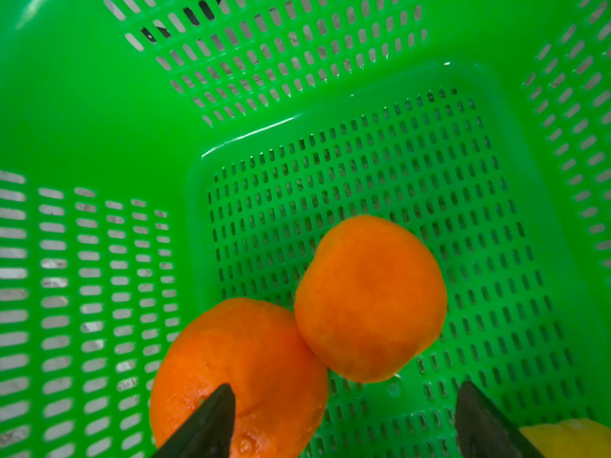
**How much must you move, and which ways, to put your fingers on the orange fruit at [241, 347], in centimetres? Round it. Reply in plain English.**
Expressed in the hand's own frame, the displacement to the orange fruit at [241, 347] is 4 cm left, 0 cm up and 2 cm forward.

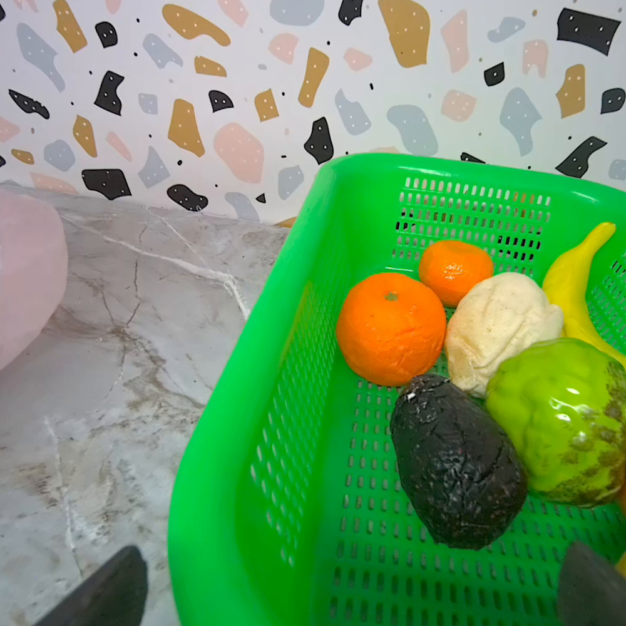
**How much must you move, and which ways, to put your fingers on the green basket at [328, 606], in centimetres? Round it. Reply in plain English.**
Expressed in the hand's own frame, the displacement to the green basket is 1 cm left, 9 cm down and 5 cm forward.

